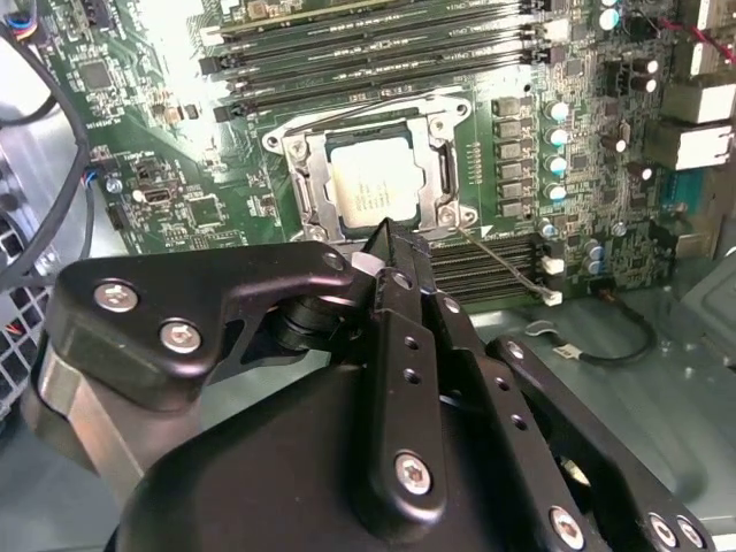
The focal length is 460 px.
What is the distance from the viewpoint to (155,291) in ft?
0.26

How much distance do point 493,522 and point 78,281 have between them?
0.249ft

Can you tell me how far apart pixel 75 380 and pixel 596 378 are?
220 millimetres

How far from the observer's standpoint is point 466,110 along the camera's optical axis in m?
0.22

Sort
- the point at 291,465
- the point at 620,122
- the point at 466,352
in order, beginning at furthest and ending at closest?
the point at 620,122
the point at 466,352
the point at 291,465

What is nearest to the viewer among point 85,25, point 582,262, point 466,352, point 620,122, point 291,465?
point 291,465

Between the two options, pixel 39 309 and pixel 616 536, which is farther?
pixel 39 309

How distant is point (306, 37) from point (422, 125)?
67mm

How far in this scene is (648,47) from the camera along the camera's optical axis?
0.21m

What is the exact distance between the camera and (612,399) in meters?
0.21

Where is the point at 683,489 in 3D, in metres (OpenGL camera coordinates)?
(0.114, -0.078, -0.162)

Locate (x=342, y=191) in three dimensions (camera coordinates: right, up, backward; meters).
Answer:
(-0.012, 0.042, -0.234)

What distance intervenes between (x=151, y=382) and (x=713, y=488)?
0.19 meters

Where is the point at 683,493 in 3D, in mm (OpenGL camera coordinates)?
(113, -79, -161)

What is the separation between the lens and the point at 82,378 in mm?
69

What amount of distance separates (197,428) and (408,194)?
18.2cm

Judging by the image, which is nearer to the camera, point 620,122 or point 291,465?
point 291,465

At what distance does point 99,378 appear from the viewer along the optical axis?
0.07 meters

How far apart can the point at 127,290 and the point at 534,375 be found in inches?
3.69

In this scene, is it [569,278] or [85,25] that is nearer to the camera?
[85,25]

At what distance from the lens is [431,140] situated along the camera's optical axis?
0.23 metres

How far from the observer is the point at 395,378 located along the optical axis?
0.271ft

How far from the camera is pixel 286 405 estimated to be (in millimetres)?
75
